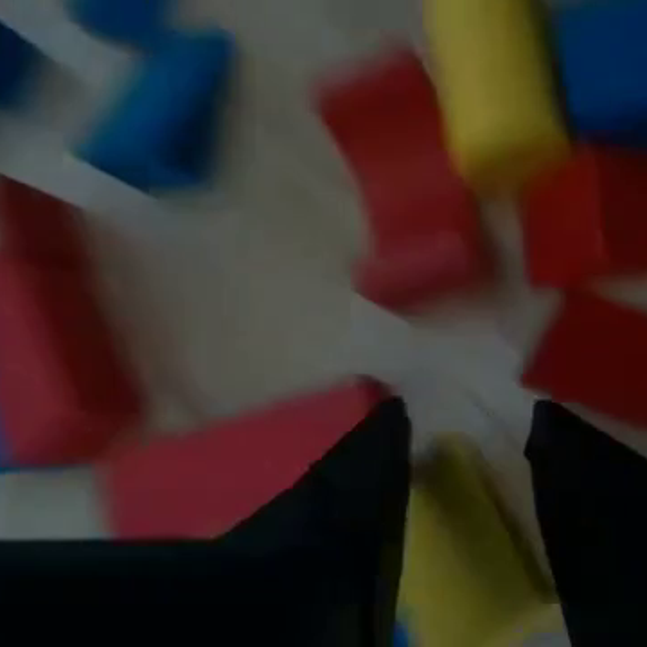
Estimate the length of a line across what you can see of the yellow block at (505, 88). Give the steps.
True span ≈ 2.8 cm
Edge pixels: (441, 101), (554, 79)
Apparent span = √((554 − 441)² + (101 − 79)²) = 115 px
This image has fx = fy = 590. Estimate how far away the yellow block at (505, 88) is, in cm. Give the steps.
Depth = focal length × true span / apparent span = 590 × 2.8 / 115 = 14.4 cm
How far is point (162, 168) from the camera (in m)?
0.186
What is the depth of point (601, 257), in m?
0.137
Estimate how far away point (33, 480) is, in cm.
20.3
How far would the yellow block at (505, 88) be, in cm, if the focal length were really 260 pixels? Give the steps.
Depth = focal length × true span / apparent span = 260 × 2.8 / 115 = 6.3 cm
